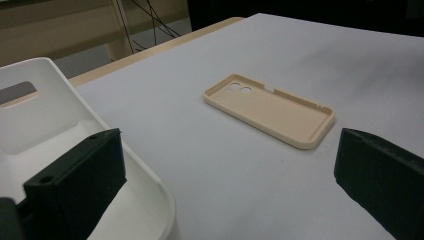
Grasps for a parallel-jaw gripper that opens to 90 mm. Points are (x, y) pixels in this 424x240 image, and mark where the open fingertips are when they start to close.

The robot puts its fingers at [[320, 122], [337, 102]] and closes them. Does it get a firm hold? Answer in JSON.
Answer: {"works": false, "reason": "slips"}

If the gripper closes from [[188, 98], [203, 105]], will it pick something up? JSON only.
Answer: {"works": false, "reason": "misses"}

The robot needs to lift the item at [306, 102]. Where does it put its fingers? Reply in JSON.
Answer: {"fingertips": [[274, 104], [292, 87]]}

